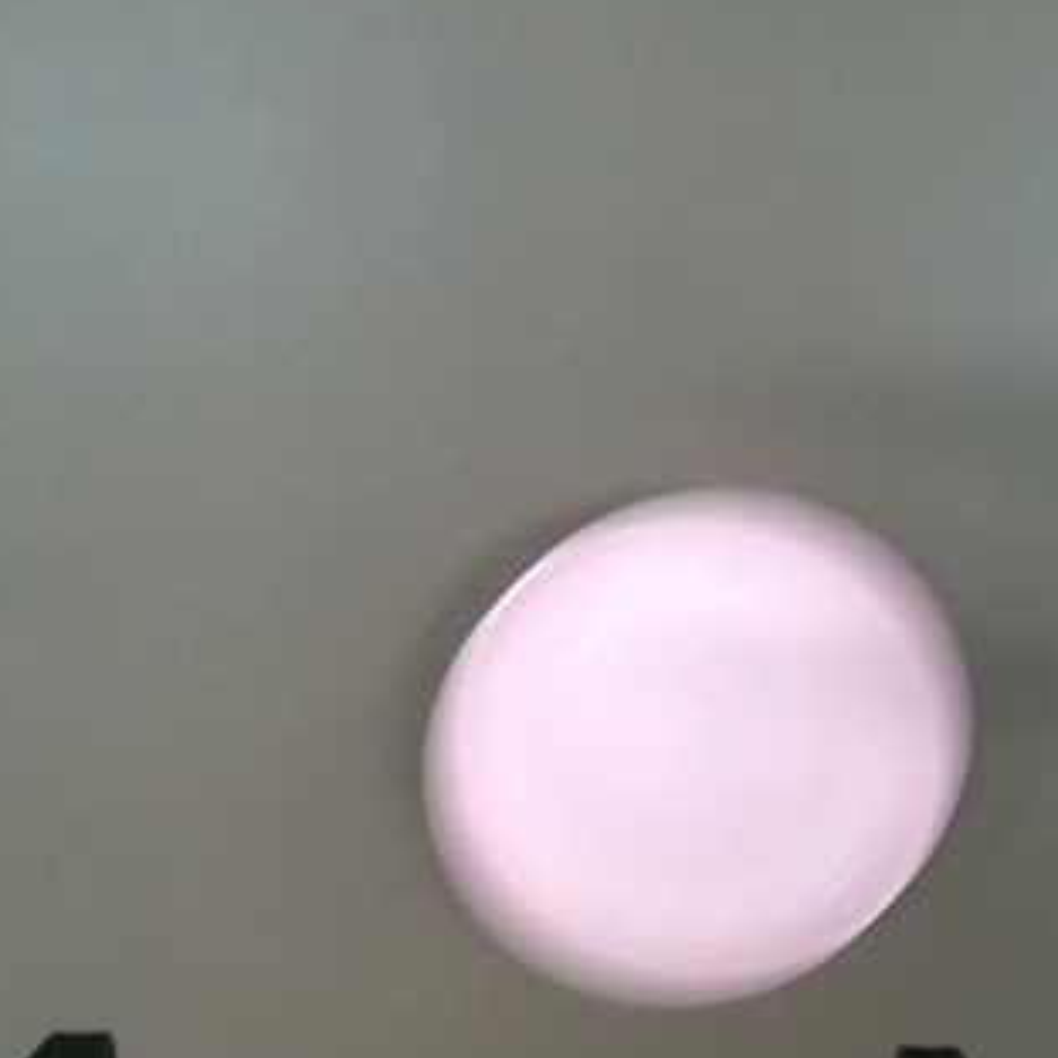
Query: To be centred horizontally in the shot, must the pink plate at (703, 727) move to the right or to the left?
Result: left
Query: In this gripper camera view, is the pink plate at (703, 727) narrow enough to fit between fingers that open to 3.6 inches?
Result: no
